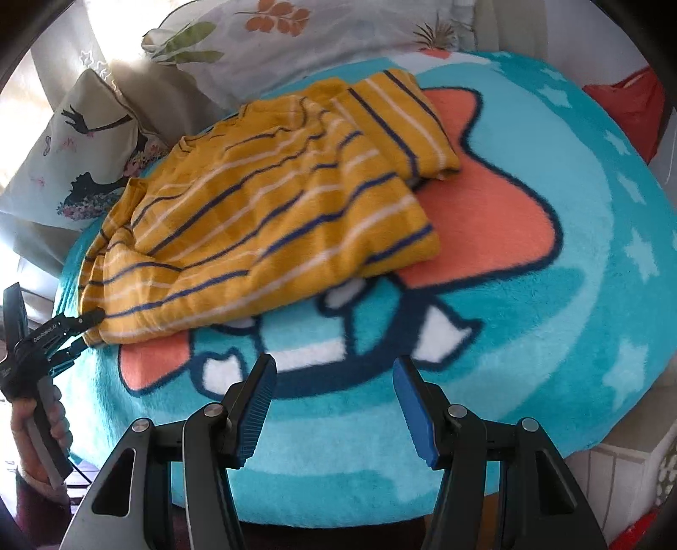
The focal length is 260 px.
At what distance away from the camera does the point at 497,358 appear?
0.132 metres

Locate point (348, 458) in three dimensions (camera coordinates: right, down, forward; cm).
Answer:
(0.9, 10.3, 13.6)

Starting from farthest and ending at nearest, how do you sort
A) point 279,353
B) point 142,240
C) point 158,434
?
point 142,240 → point 279,353 → point 158,434

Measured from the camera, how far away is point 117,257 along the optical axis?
8.29 inches

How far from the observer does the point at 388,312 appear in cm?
16.2

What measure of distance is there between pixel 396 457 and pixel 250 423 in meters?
0.099

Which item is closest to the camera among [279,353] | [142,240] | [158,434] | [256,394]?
[158,434]

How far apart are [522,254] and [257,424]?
18.7cm

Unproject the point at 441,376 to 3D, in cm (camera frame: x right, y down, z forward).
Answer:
(6.4, 5.1, 13.9)

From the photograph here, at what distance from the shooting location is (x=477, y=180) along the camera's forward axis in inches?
6.88

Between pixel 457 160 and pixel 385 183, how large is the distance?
68 mm

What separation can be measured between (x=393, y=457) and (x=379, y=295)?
103 millimetres

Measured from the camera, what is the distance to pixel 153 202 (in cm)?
19.5

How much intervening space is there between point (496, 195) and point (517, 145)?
0.078 metres

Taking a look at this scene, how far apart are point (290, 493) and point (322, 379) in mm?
85

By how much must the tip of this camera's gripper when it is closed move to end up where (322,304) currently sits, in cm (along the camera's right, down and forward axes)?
(-0.9, -2.7, 4.7)

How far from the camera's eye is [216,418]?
0.070 m

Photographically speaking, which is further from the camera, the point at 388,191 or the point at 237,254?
the point at 237,254

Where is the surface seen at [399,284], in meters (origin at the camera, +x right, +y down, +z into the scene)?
(0.042, -0.003, 0.166)

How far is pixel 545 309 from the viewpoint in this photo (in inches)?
5.14

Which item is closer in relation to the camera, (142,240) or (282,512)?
(282,512)

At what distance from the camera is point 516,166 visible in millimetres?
168

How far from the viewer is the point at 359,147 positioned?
16.0 centimetres

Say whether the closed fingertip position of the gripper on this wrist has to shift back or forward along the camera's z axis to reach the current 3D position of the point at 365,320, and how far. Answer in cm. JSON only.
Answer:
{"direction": "forward", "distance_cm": 3.5}

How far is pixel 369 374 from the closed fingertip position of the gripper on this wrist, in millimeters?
34

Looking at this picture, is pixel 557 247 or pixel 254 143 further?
pixel 254 143

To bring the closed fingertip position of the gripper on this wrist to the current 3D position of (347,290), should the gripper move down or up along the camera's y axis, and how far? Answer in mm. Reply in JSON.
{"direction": "up", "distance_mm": 36}
